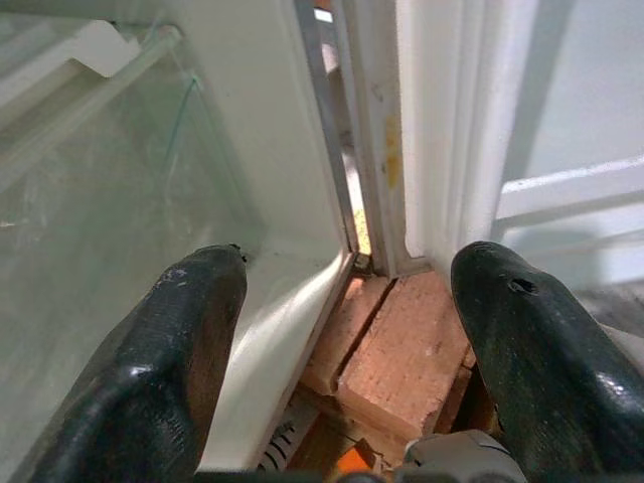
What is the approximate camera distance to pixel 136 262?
0.302m

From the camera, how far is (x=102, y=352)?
0.061 m

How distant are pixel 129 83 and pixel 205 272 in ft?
0.707

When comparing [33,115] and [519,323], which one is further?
[33,115]

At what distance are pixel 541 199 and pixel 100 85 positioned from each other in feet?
0.818

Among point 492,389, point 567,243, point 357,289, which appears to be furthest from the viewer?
point 357,289

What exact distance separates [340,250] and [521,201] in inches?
7.92

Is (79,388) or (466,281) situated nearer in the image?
(79,388)

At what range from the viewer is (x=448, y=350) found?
0.384 metres

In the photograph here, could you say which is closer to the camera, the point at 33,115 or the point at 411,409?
the point at 33,115

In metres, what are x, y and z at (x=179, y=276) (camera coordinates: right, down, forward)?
(-0.026, 0.007, 0.075)

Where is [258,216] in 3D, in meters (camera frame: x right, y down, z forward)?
(-0.062, -0.022, 0.391)

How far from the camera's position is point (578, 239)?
0.812 ft

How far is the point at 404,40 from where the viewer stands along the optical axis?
0.731 ft

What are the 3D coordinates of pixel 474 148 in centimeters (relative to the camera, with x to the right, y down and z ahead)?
(7.0, -4.2, 18.9)

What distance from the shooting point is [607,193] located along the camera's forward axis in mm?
220

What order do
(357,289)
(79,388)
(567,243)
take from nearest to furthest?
1. (79,388)
2. (567,243)
3. (357,289)

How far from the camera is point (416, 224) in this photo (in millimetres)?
337

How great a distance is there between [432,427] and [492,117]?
0.281 m

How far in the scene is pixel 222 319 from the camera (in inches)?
3.23

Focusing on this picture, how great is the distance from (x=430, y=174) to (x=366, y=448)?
0.367 meters

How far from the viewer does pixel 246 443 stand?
0.313 meters
